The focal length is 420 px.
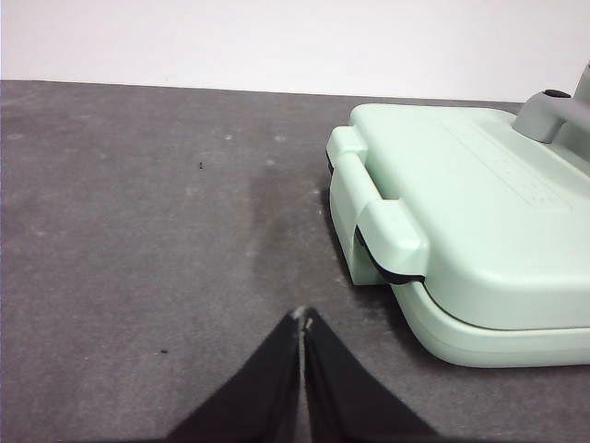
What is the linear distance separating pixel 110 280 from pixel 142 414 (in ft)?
0.35

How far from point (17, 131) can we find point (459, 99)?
66.0cm

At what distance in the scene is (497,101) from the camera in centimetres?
74.7

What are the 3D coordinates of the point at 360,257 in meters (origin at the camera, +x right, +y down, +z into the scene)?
(0.039, 0.024, 0.279)

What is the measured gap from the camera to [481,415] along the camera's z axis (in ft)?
0.75

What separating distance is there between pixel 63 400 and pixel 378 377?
0.17 m

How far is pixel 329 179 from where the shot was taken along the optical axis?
1.445ft

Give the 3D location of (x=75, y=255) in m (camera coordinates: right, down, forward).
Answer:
(-0.164, 0.024, 0.305)

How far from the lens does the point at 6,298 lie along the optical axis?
10.43 inches

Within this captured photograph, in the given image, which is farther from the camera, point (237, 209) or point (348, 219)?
point (237, 209)

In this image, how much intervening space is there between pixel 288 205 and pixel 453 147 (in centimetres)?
15.3

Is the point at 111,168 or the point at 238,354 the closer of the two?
the point at 238,354

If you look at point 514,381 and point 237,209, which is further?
point 237,209

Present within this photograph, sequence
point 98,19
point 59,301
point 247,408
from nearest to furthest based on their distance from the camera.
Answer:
point 247,408 < point 59,301 < point 98,19

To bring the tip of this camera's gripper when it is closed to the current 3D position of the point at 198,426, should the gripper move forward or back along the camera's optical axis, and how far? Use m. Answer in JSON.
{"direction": "back", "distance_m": 0.054}

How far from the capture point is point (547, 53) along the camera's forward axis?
2.323ft

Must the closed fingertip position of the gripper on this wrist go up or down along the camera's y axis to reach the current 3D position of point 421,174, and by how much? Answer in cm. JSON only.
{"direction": "up", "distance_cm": 6.0}

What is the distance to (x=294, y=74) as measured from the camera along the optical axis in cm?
67.1

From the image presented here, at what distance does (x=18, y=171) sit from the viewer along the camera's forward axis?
39.7 centimetres

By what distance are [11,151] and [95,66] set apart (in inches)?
9.84

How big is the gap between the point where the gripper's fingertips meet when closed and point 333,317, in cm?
16.1

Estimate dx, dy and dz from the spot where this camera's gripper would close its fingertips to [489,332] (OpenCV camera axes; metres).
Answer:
(0.091, 0.025, 0.084)

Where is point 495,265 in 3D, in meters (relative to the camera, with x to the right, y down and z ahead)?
(0.092, 0.021, 0.200)

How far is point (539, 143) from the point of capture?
33.2cm

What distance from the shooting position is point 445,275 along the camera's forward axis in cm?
20.9

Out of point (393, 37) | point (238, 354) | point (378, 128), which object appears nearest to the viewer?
point (238, 354)

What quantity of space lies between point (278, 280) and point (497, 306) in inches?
5.97
